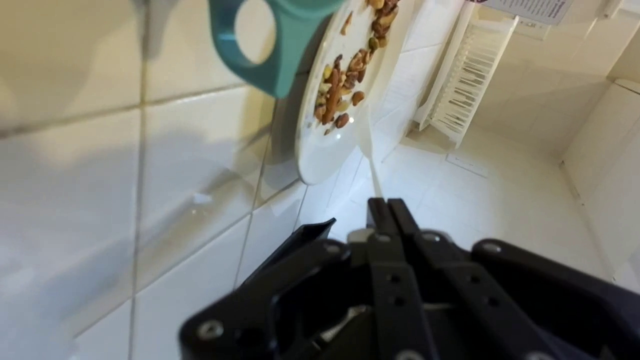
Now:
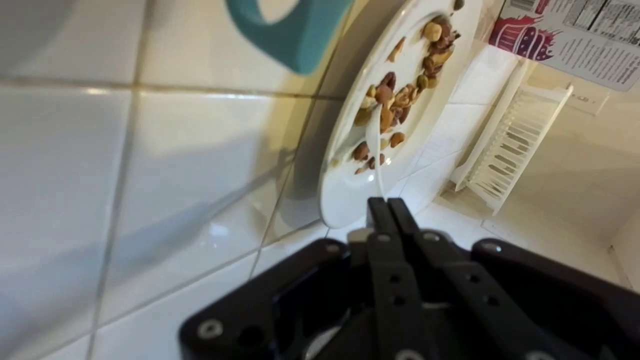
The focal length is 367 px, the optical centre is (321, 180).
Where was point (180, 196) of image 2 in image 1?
[184, 181]
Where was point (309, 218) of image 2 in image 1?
[289, 179]
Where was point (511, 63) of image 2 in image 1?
[459, 0]
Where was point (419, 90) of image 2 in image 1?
[371, 52]
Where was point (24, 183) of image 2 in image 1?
[75, 193]
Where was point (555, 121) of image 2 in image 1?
[507, 50]
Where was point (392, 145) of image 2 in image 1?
[354, 103]
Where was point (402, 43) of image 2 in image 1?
[351, 16]
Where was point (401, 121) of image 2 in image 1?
[359, 81]
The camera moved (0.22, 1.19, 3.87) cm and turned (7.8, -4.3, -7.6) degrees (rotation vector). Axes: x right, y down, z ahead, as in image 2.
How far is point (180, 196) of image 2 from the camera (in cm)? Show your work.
In image 1: (184, 181)
Lens distortion: small
With the camera's turn undone = (184, 181) rotated by (-7.8, 4.3, 7.6) degrees = (212, 214)
Parallax in x = 212 - 180 = 32 px
Pixels from centre = 212 - 321 = -109 px
Depth = (focal length * move right - pixels from centre * move ahead) / parallax = (367 * 0.22 - (-109) * 3.87) / 32 = (80.74 - (-421.83)) / 32 = 502.57 / 32 = 15.7 cm
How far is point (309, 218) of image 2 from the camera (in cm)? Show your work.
In image 1: (289, 179)
Lens distortion: small
With the camera's turn undone = (289, 179) rotated by (-7.8, 4.3, 7.6) degrees = (314, 227)
Parallax in y = 227 - 218 = 9 px, too small to triangulate
Estimated depth ~ 30.4 cm
